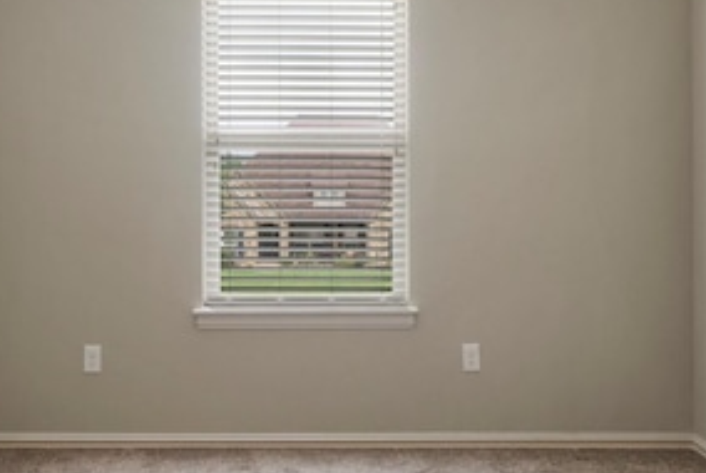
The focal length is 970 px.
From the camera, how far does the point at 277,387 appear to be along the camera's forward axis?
4.43 meters

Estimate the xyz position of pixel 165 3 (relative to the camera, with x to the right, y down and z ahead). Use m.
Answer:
(-0.85, -1.05, 4.31)

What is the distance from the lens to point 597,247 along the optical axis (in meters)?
4.44

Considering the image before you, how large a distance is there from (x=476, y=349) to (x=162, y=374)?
1.41 m

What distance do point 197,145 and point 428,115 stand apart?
3.45ft

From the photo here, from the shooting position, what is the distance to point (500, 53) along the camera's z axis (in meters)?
4.38

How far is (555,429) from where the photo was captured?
4463 millimetres

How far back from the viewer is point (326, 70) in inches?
174

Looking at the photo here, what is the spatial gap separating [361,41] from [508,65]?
674mm

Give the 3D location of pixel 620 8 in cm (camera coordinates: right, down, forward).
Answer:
(121, -103, 438)

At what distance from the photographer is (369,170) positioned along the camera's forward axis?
14.6 ft

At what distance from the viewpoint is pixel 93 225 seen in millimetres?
4348

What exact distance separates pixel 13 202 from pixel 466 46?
7.08 feet

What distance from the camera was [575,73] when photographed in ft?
14.4

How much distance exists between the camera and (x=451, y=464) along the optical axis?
415cm

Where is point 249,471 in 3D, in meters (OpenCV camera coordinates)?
(-0.42, 0.95, 4.01)

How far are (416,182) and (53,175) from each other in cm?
164

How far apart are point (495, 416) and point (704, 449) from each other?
89cm
